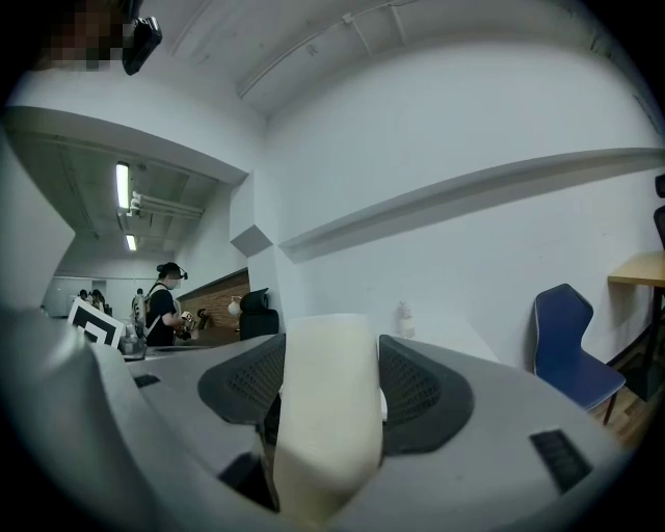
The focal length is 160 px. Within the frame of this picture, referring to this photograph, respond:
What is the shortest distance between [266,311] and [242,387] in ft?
3.063

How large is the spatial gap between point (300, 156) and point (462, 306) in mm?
1336

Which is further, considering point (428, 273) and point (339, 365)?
point (428, 273)

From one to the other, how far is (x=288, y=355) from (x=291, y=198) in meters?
1.050

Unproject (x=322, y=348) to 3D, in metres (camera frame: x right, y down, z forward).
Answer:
(-0.006, 0.048, 0.082)

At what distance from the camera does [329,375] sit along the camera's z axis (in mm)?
75

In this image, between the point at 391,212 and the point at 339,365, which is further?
the point at 391,212

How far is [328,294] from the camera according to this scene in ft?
3.245

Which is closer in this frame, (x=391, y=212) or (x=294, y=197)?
(x=391, y=212)

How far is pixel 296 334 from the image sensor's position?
9.0 cm

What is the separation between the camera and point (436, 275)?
2.255 feet

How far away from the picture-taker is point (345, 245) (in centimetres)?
93.1

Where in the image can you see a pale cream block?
(323, 416)

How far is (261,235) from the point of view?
0.980m

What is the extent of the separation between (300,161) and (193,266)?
105.05 inches

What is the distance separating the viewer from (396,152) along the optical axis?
653 millimetres

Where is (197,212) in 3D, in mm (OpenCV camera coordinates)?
(-2368, -891, 2158)

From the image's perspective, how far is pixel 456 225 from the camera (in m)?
0.637
